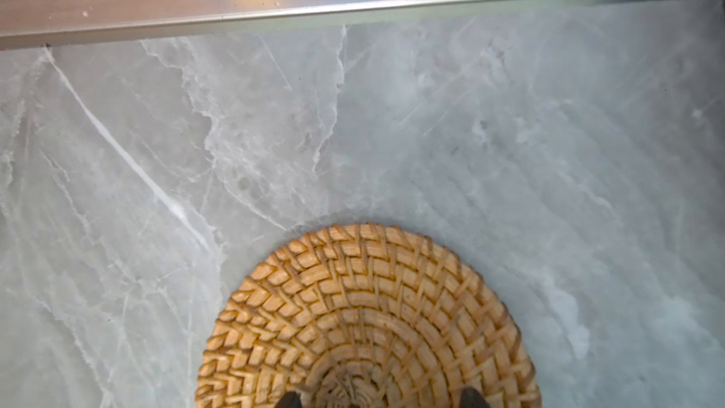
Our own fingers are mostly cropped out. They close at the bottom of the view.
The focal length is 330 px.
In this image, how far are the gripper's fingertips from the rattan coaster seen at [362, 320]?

23 millimeters

